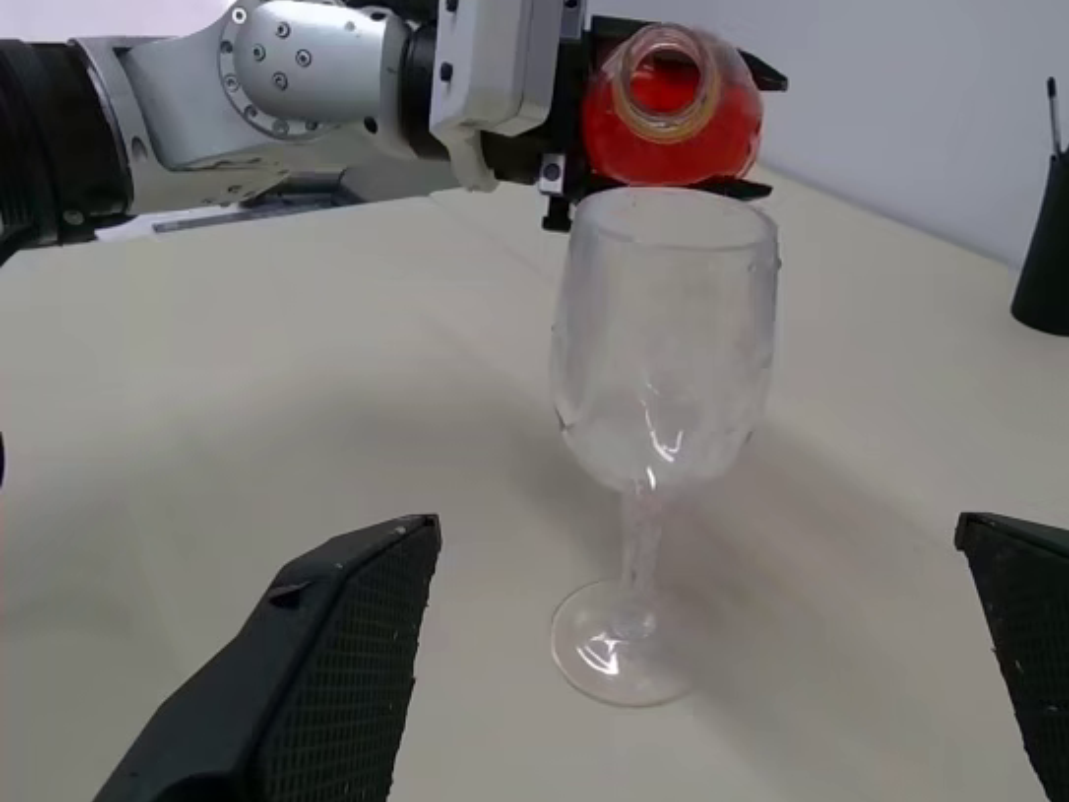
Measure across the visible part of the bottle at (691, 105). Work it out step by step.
Physical size ≈ 6.2 cm
Endpoints: (583, 105), (760, 105)
Size in pixels = 760 − 583 = 177 px
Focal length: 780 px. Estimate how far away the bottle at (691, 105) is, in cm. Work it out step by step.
Distance from the camera = focal length × physical size ÷ size in pixels = 780 × 6.2 ÷ 177 = 27.3 cm
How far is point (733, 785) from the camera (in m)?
0.279
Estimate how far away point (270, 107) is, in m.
0.302
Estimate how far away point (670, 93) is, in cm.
26.2
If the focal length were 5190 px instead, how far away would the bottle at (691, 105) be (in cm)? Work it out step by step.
Distance from the camera = focal length × physical size ÷ size in pixels = 5190 × 6.2 ÷ 177 = 181.8 cm
